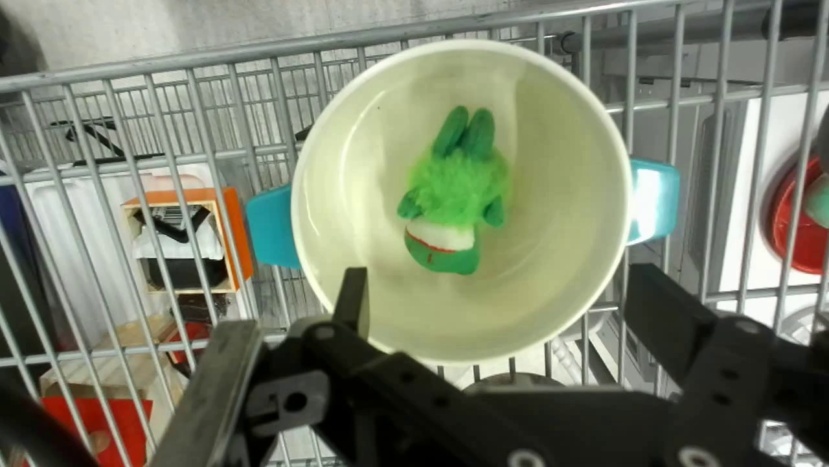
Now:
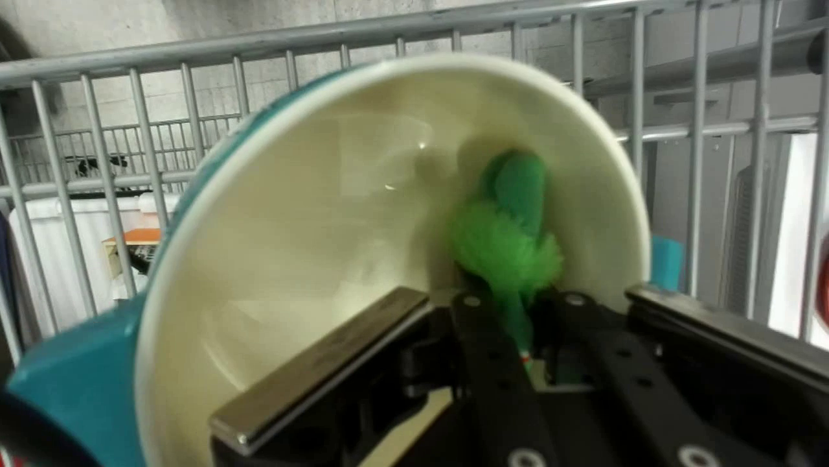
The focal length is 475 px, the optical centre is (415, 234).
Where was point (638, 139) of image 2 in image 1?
[630, 110]
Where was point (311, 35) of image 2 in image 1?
[377, 35]
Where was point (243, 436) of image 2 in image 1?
on the gripper
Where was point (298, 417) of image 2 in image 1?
on the gripper
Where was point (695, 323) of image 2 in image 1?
on the gripper
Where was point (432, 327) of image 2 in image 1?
on the gripper
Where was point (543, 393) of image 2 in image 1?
on the gripper
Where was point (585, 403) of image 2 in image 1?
on the gripper
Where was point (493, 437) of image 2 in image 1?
on the gripper
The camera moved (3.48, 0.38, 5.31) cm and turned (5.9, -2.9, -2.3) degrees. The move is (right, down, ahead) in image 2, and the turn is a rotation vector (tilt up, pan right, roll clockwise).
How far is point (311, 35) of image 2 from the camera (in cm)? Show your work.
Same point in image 1: (377, 35)
Lens distortion: small
Corrected for the turn = (377, 35) rotated by (-5.9, 2.9, 2.3) degrees = (409, 90)
Shift in x = 409 − 311 = 98 px
Pixels from centre = 409 − 415 = -6 px
Depth = (focal length × move right − pixels from centre × move ahead) ÷ shift = (475 × 3.48 − (-6) × 5.31) ÷ 98 = (1653 − (-31.86)) ÷ 98 = 1684.86 ÷ 98 = 17.2 cm
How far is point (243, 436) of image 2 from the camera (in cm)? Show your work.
Same point in image 1: it moves with the camera, so can't triangulate
Depth ≈ 8.1 cm
